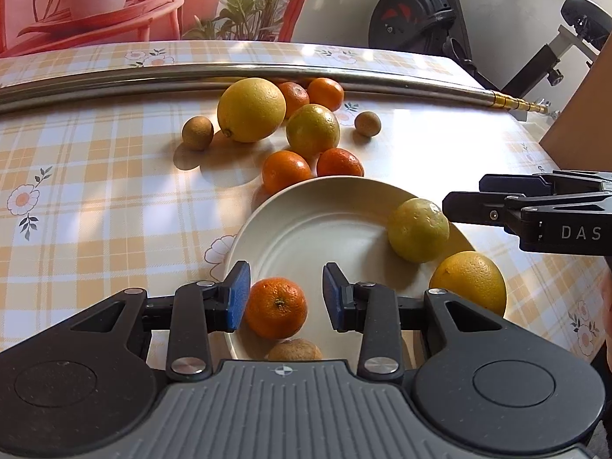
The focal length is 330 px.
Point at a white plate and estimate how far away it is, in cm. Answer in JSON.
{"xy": [318, 222], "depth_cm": 23.3}
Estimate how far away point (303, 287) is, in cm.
20.2
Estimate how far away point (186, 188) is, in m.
0.240
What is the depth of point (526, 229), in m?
0.127
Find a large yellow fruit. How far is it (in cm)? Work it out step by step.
Pixel: (252, 105)
Opposite edges: (218, 122), (283, 96)
Size in pixels = √((283 - 218)² + (122 - 96)²) = 70 px
Actual size ≈ 5.8 cm
Distance from the camera = focal length × actual size / size in pixels = 330 × 5.8 / 70 = 27.3 cm
